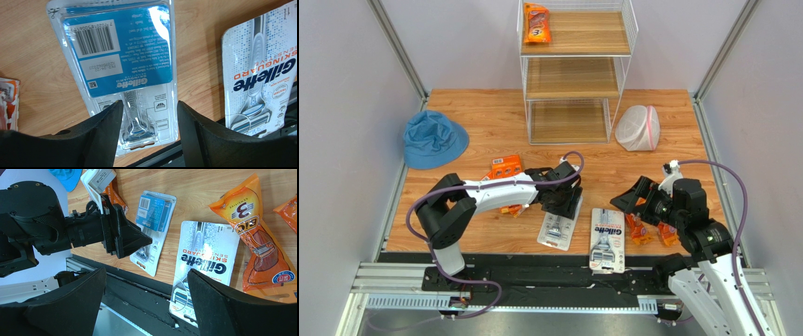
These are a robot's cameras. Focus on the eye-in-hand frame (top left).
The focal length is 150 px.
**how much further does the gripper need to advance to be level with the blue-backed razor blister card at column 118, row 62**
about 15 millimetres

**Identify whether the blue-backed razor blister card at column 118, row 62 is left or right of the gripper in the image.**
left

